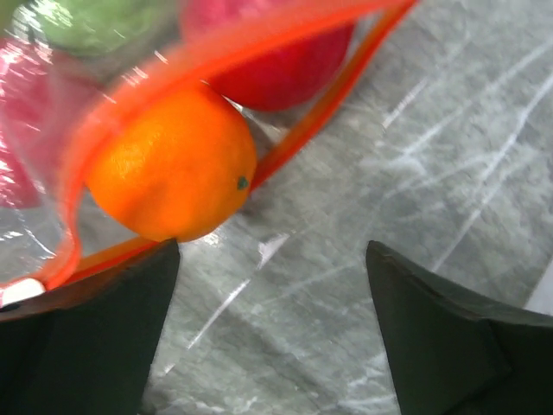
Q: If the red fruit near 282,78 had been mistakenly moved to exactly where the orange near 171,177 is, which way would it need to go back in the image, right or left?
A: right
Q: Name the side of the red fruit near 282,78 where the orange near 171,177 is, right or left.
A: left
